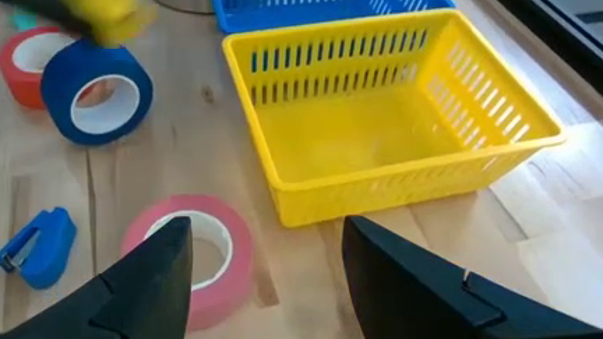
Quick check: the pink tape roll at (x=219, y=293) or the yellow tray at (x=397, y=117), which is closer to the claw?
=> The pink tape roll.
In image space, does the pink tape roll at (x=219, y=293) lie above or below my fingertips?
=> Below.
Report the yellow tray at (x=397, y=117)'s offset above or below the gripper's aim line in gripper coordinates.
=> 0.8 inches down.
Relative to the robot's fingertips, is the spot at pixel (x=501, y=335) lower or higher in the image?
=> Lower.
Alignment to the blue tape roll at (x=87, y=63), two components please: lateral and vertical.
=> 3.6 inches left and 0.8 inches up.
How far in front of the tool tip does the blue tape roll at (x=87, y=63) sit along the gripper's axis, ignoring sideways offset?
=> 6.1 inches.
